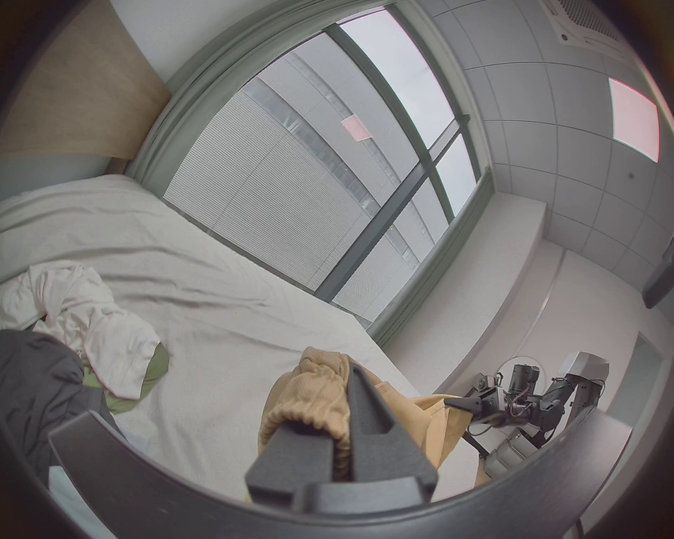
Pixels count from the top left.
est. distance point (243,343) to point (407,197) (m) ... 1.56
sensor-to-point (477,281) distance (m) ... 1.70
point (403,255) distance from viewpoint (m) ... 1.74
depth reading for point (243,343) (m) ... 0.44
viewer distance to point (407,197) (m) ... 1.45
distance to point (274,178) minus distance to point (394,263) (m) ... -0.66
